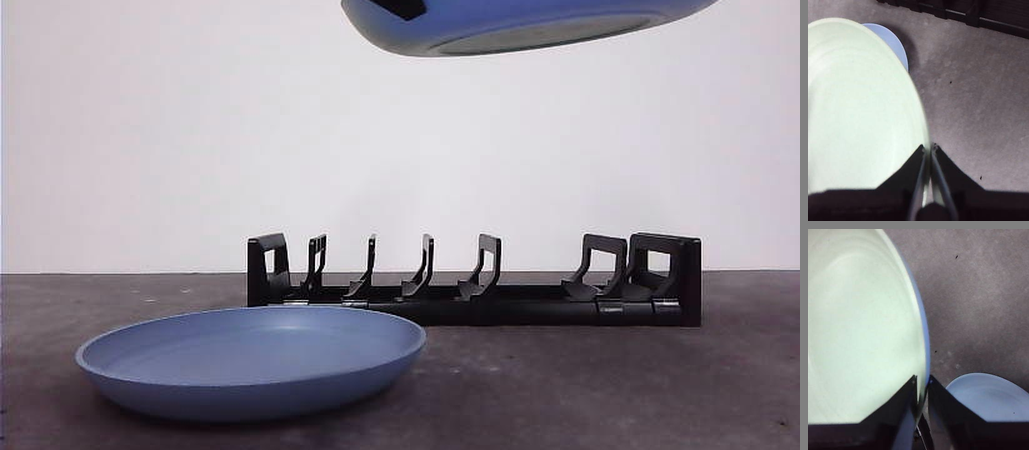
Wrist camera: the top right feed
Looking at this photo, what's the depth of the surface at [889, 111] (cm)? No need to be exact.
17 cm
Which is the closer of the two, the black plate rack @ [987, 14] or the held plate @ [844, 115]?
The held plate
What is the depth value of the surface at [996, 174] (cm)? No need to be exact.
32 cm
